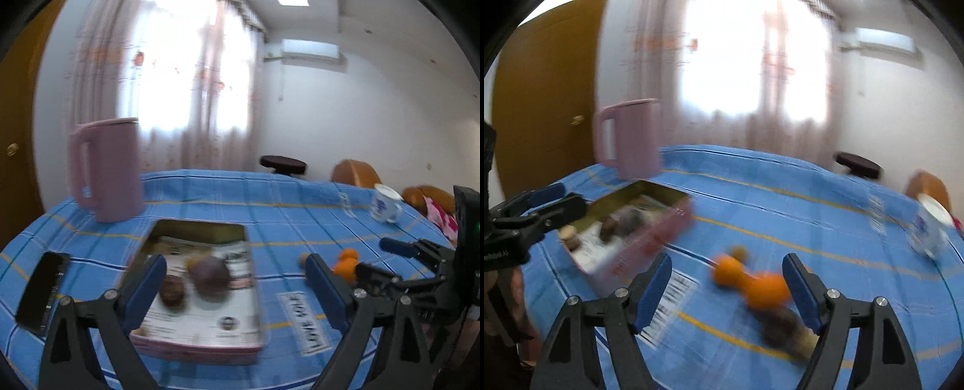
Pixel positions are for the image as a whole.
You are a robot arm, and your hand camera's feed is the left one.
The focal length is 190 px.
The smaller brown round fruit at (171,293) has a depth from the camera of 177mm.
In this image, the depth of the shallow rectangular pink-walled tray at (198,348) is roughly 106mm.
Of the large dark purple round fruit at (210,278) and the blue checked cloth at (210,195), the one nearer the lens is the large dark purple round fruit.
Comparing the spot at (264,262) and the spot at (341,143), the smaller distance from the camera belongs to the spot at (264,262).
